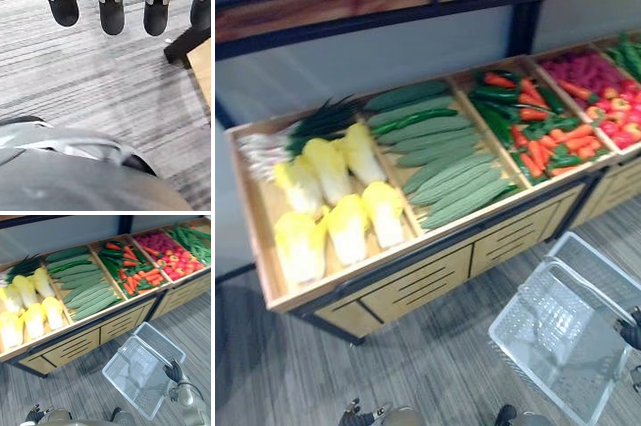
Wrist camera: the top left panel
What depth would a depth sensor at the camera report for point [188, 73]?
732 mm
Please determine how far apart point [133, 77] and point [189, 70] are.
152 mm
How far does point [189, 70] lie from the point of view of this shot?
734 mm
